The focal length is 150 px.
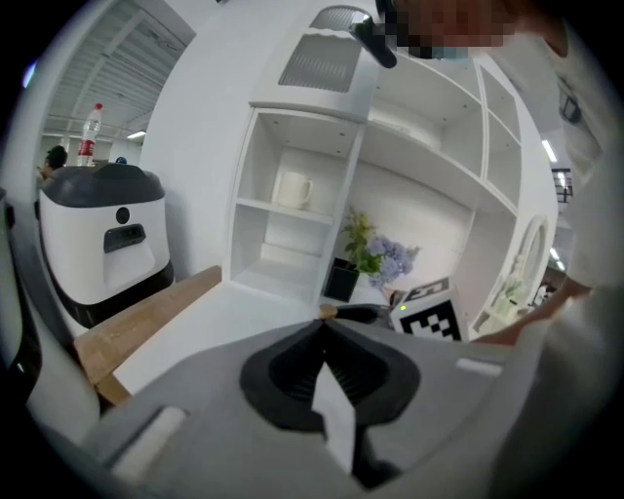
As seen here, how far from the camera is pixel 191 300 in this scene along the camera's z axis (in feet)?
1.185

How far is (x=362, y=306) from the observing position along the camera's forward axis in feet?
0.741

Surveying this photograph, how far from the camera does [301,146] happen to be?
0.476 metres

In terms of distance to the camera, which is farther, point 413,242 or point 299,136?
point 413,242

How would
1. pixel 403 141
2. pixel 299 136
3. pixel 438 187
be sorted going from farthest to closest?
pixel 438 187 > pixel 299 136 > pixel 403 141

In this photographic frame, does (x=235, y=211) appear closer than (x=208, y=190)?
Yes

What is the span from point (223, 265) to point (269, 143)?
402mm

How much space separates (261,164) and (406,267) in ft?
1.672

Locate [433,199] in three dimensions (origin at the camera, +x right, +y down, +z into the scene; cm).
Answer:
(51.6, -21.9, 52.9)

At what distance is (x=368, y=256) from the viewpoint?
383 mm

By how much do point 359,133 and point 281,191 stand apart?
0.801ft

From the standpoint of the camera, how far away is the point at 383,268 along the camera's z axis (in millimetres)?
341

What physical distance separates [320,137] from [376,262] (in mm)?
399

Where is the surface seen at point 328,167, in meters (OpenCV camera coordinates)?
(0.046, -0.315, 0.520)

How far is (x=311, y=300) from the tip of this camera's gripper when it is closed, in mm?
319

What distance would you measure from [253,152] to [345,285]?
47.6cm

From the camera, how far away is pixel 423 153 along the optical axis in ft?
1.003

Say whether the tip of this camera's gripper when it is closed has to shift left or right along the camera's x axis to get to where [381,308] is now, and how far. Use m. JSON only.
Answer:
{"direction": "right", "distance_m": 0.096}

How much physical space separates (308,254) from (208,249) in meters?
0.492

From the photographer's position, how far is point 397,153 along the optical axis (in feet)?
1.200

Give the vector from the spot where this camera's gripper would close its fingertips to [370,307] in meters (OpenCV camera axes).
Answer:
(0.080, 0.041, 0.109)

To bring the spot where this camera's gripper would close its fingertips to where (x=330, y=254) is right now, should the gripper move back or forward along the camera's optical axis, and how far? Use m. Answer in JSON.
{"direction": "forward", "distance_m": 0.258}

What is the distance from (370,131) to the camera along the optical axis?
29.9 centimetres

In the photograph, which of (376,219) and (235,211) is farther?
(376,219)

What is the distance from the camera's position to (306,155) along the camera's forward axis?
513mm

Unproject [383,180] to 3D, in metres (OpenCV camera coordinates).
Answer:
(0.270, -0.274, 0.529)

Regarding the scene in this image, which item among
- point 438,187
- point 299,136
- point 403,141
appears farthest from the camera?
point 438,187
